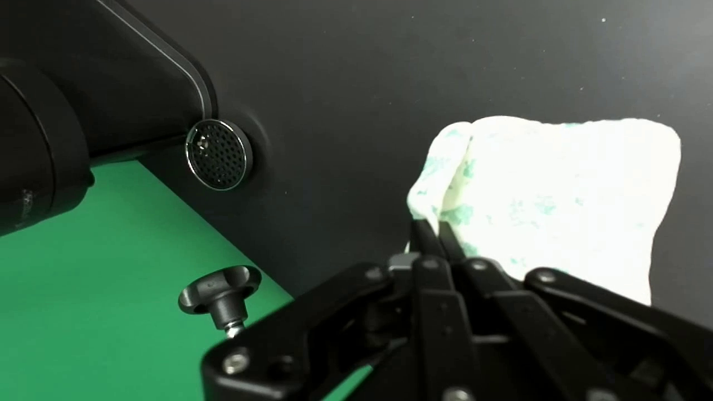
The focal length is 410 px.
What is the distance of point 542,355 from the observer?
0.082 metres

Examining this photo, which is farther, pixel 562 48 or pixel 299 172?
pixel 299 172

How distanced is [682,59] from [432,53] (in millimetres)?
217

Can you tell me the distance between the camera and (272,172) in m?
0.536

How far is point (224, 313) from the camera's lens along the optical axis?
35.5 centimetres

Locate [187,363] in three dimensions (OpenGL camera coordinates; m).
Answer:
(-0.263, -0.248, -0.629)

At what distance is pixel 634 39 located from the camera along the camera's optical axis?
14.28 inches

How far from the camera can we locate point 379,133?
470 mm

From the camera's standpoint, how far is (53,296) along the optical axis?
0.621 m

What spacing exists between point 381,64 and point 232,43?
0.193m

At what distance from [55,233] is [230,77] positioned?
0.452m

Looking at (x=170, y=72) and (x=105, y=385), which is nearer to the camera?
(x=170, y=72)

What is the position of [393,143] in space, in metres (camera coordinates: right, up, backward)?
(0.040, 0.068, -0.467)

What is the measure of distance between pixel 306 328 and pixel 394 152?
38.8 centimetres

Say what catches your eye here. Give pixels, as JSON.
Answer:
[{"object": "cloth", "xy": [557, 195]}]

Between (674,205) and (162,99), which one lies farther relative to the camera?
(162,99)

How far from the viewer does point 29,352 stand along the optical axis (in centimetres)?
55.4

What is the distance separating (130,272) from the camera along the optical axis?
0.700 m
